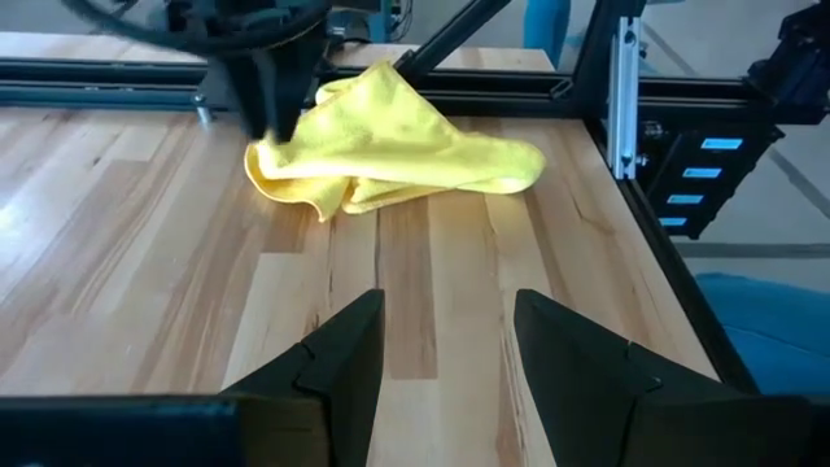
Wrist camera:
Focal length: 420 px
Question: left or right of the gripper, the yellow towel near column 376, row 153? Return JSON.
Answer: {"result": "left"}

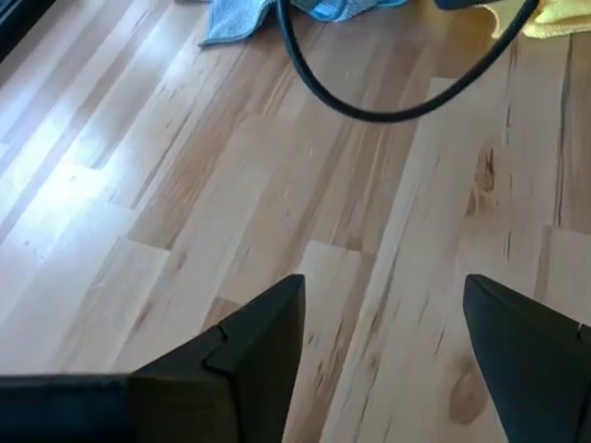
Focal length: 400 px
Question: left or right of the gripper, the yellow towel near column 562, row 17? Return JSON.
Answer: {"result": "right"}

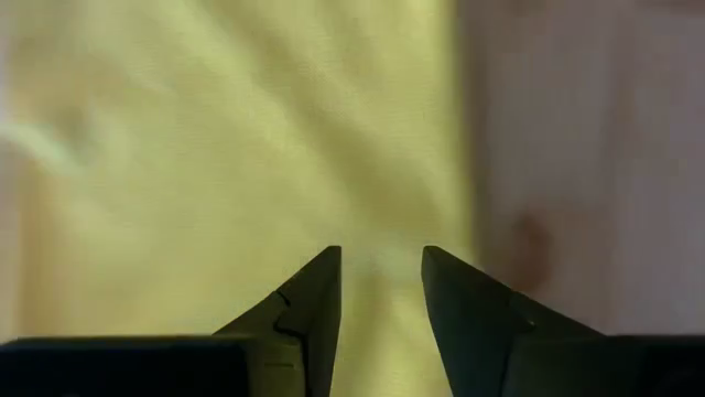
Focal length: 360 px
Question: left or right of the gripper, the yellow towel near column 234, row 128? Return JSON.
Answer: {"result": "left"}

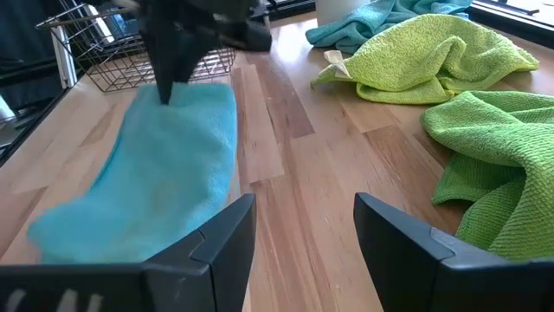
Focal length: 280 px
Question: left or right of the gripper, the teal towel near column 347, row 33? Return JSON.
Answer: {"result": "right"}

